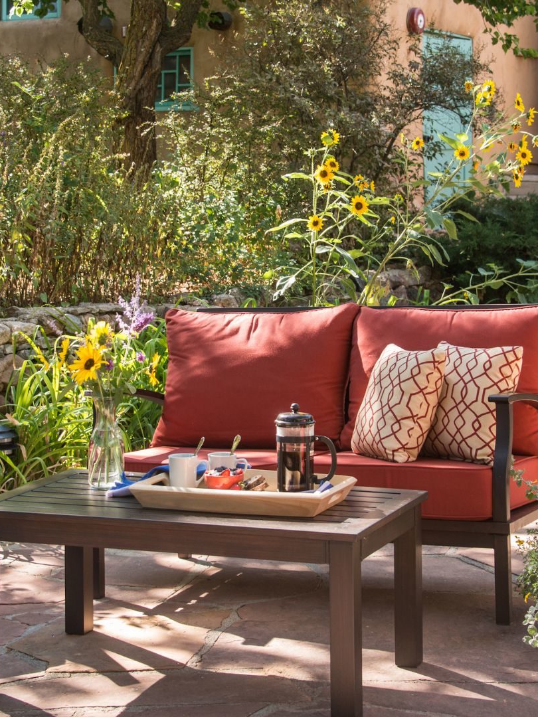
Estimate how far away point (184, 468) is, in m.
3.03
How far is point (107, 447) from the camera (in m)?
3.23
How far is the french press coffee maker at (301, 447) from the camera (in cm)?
293.9
